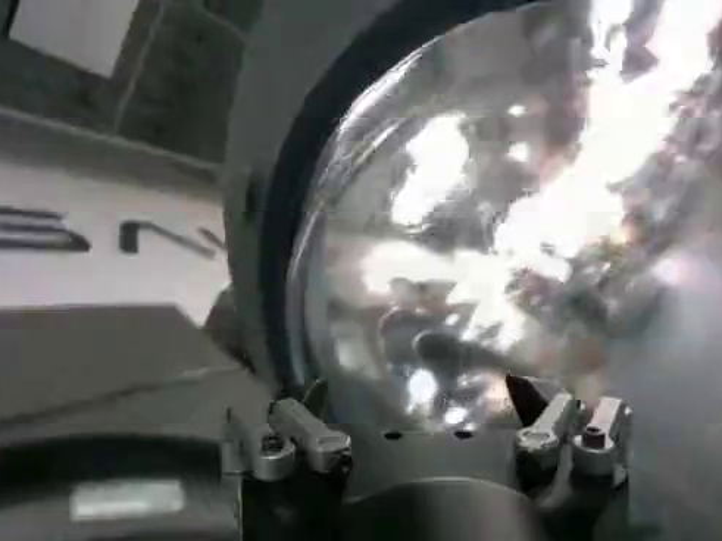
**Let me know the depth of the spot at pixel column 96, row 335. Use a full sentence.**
The spot at pixel column 96, row 335 has a depth from the camera of 50.9 cm.

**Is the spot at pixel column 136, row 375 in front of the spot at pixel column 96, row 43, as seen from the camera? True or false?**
True.

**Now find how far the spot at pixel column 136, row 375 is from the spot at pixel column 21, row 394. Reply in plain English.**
Straight-line distance, the spot at pixel column 21, row 394 to the spot at pixel column 136, row 375: 10.1 cm.

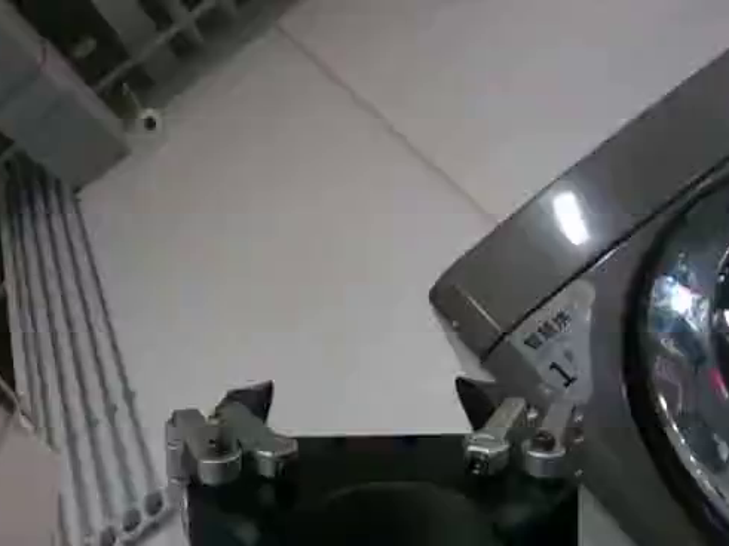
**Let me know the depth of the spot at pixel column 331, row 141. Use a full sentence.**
The spot at pixel column 331, row 141 has a depth from the camera of 206.2 cm.

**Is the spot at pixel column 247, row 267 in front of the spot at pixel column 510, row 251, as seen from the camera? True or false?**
False.

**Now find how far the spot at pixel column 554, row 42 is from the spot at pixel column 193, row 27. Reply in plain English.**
Straight-line distance, the spot at pixel column 193, row 27 to the spot at pixel column 554, row 42: 207.2 cm.

